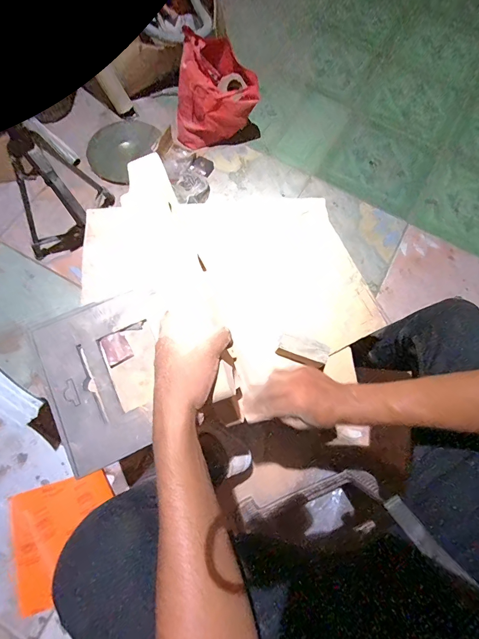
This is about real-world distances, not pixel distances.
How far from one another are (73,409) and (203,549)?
0.392 meters

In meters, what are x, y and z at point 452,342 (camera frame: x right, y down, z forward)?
(0.349, 0.037, 0.546)

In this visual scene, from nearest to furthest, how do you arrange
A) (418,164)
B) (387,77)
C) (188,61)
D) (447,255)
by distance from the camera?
(188,61), (447,255), (418,164), (387,77)

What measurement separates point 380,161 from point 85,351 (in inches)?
48.80

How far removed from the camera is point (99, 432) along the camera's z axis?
56.1 centimetres

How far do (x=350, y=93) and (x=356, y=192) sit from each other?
1.769 feet

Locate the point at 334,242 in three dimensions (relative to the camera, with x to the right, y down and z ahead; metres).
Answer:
(0.193, -0.156, 0.675)

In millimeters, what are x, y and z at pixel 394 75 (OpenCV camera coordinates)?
(645, -1014, 1385)

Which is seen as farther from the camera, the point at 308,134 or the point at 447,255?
the point at 308,134

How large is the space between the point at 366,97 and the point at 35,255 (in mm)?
1436

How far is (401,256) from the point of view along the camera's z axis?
1124 mm

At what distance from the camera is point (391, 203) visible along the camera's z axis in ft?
4.053

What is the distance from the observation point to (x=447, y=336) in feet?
1.811

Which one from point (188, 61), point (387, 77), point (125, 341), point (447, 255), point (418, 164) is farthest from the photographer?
point (387, 77)

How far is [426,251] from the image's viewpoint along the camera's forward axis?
112.7 cm

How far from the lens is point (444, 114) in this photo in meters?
1.346

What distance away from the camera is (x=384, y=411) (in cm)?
42.0

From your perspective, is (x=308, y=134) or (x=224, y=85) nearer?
(x=224, y=85)

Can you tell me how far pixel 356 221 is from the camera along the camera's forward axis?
3.738ft

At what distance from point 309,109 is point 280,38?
50.3cm

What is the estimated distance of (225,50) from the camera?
3.337 ft

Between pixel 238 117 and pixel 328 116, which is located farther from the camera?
pixel 328 116

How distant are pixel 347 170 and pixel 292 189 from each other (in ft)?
0.791
